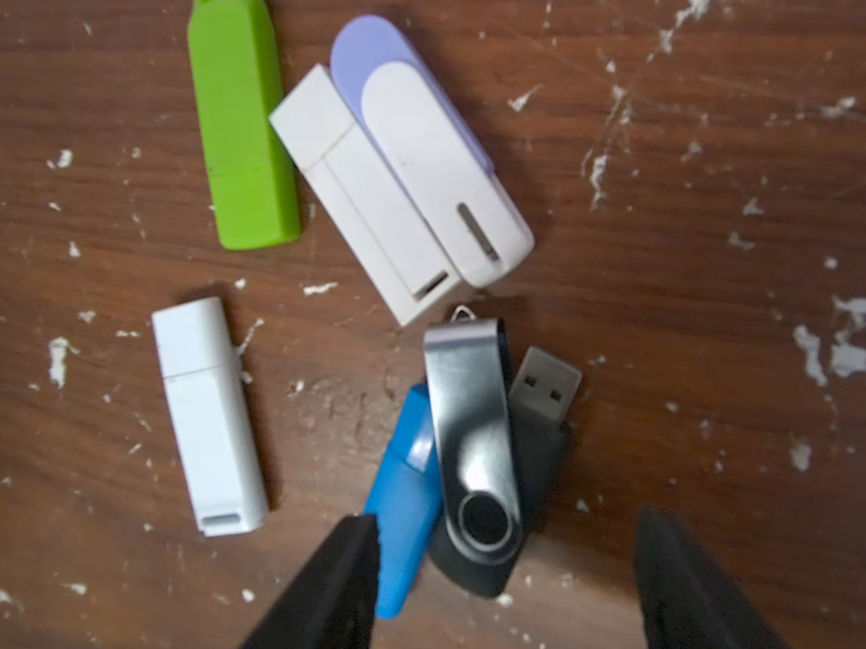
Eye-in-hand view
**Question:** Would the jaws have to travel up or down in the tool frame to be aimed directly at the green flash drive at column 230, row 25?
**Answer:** Up.

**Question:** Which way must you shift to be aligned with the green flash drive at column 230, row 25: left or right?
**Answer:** Left.

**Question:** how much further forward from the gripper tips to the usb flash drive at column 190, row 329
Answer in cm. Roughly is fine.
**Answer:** About 5 centimeters.

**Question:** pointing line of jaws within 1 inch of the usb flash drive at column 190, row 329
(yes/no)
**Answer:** No.

